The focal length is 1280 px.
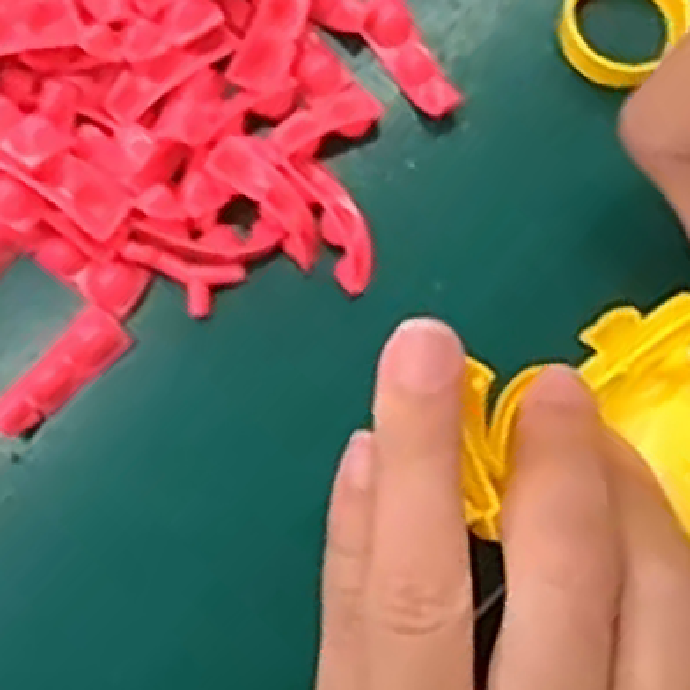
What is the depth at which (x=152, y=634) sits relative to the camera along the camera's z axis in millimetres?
250

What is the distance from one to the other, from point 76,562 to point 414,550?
7.4 cm

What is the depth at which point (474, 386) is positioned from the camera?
8.83 inches

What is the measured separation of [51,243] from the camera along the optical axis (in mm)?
247

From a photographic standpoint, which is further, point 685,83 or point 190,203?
point 190,203

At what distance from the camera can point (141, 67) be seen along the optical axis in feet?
0.81

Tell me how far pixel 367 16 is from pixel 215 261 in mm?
59

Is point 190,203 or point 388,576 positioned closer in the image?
point 388,576

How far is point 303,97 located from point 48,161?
0.05m

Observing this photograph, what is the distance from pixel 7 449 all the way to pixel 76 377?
0.02 meters

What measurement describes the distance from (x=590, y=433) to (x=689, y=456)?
0.076 feet

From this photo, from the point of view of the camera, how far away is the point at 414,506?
0.691 feet

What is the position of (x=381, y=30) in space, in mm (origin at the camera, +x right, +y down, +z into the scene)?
(7, -64, 258)

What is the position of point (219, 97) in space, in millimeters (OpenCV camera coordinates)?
(-25, -49, 253)

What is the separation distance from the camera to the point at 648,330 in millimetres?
243

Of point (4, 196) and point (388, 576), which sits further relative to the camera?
point (4, 196)

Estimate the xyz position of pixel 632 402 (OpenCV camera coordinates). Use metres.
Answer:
(0.055, 0.011, 0.249)

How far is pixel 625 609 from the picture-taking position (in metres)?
0.21

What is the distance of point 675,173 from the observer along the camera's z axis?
219 millimetres

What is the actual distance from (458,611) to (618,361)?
0.210 feet

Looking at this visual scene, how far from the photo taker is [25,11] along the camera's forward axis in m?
0.24
